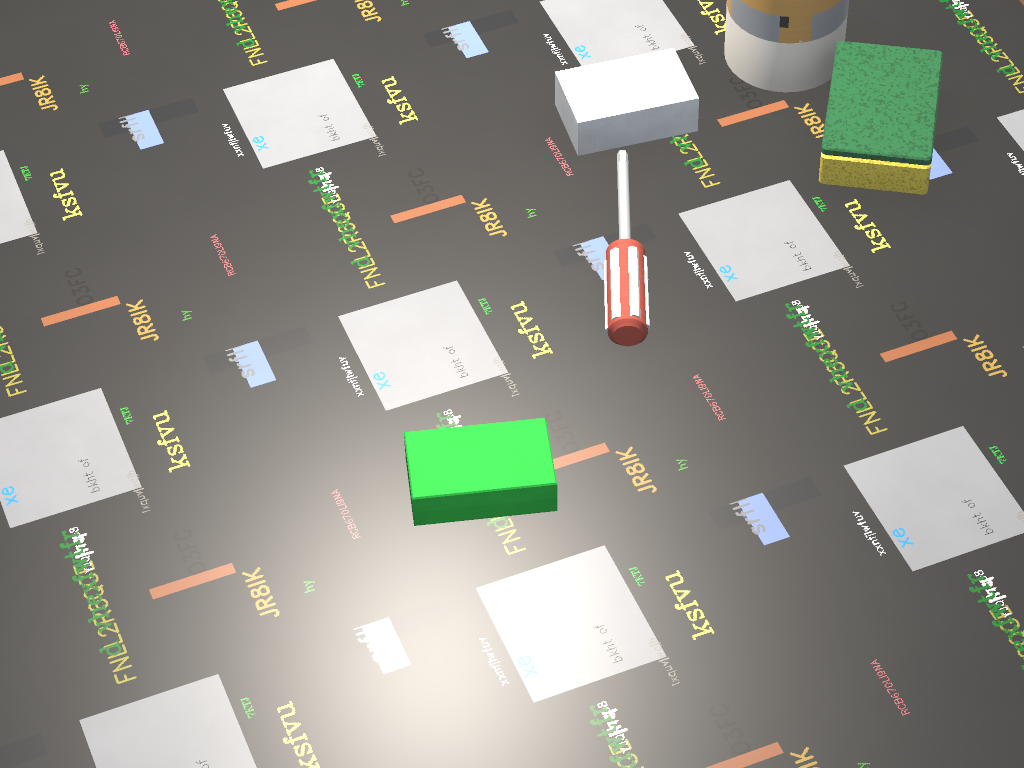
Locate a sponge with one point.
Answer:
(881, 117)

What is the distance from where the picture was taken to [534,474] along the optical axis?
4.625 feet

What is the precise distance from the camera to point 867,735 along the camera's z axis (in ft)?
4.332

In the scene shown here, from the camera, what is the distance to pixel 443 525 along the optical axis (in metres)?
1.418

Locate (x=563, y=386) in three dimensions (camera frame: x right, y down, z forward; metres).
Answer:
(0.029, 0.001, 1.485)

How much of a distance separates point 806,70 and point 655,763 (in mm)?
518

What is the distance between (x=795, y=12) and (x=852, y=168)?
0.106 metres

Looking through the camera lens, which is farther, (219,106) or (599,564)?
(219,106)

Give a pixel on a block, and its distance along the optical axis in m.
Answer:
[626, 101], 1.605 m

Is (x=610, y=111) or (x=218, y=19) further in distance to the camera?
(x=218, y=19)

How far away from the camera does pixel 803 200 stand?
1.584 metres

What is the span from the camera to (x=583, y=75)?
162.2cm

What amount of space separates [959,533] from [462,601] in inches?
10.61

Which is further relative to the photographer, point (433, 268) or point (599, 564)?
point (433, 268)

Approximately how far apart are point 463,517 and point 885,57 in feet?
1.409

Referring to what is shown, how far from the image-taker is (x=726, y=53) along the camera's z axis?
1667 mm

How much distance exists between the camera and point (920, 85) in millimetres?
1606

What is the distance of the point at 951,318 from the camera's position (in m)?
1.515

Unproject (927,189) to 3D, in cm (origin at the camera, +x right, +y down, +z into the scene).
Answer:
(25.0, -11.7, 158.1)
